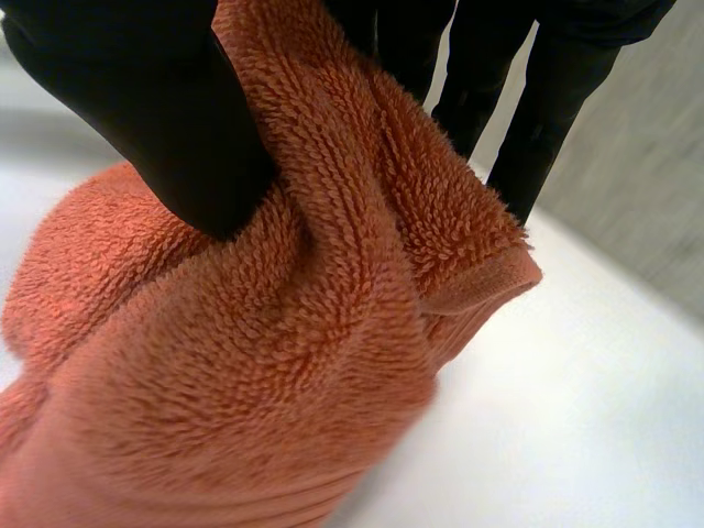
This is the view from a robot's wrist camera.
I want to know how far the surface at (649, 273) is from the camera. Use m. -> 0.580 m
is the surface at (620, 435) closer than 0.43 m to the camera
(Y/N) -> Y
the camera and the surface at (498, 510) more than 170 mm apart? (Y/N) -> Y
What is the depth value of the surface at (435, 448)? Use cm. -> 24.3 cm
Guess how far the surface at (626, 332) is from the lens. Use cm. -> 47.0 cm
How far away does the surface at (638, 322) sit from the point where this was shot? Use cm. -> 50.3 cm
